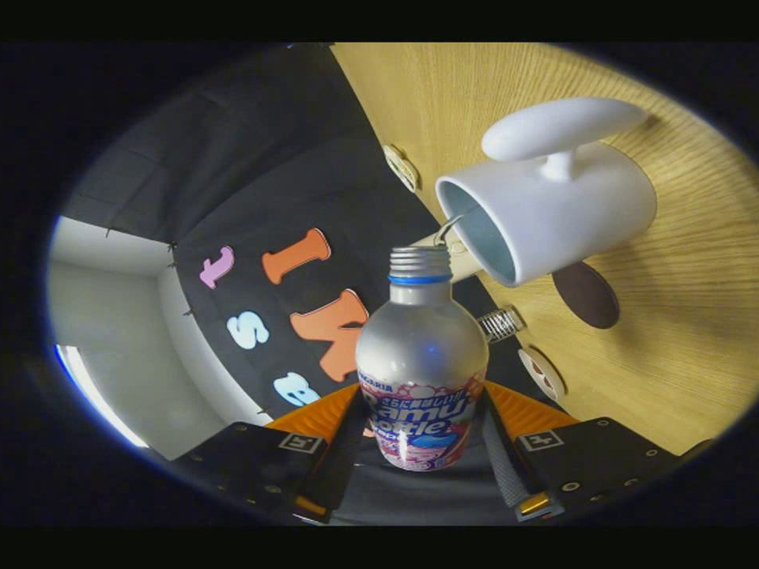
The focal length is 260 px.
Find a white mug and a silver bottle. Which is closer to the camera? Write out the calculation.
White mug: at (556, 200), depth ≈ 6.5 cm
Silver bottle: at (423, 344), depth ≈ 10.0 cm
Compare the depths: 6.5 < 10.0
Closer: white mug
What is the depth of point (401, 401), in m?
0.101
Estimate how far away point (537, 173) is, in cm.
6.5
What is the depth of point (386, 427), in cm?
11.3
